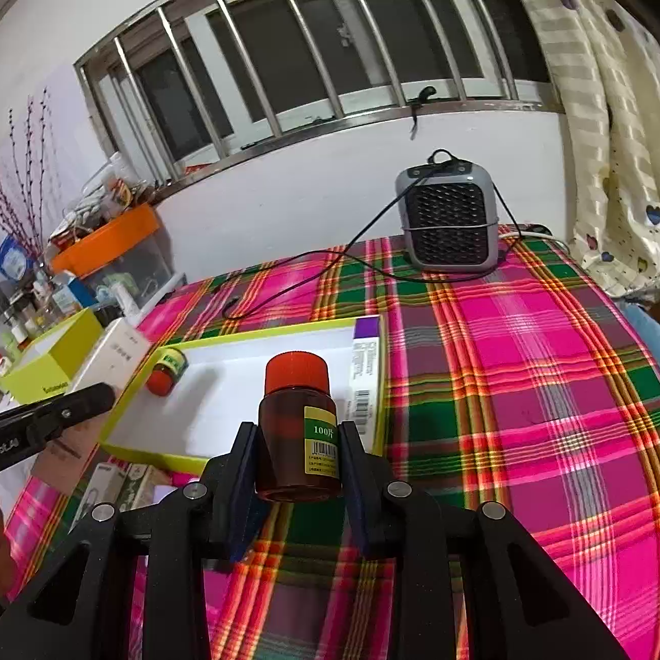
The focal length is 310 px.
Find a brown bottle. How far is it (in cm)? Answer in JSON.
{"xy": [298, 466], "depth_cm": 9.7}
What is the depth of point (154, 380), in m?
0.33
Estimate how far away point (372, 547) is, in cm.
6.3
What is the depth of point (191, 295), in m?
0.59
